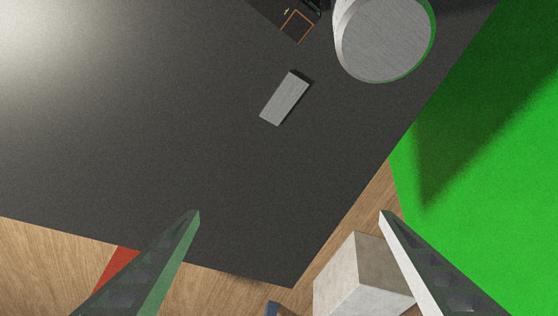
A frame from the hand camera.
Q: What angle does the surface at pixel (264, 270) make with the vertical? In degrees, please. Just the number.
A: 90
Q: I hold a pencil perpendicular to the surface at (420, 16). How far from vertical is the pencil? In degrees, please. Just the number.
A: 0
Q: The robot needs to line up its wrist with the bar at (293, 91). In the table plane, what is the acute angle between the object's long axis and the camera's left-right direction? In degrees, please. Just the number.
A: 58
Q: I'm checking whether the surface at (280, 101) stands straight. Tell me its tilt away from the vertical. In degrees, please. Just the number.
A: 90
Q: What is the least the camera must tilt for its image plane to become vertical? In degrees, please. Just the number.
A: 50
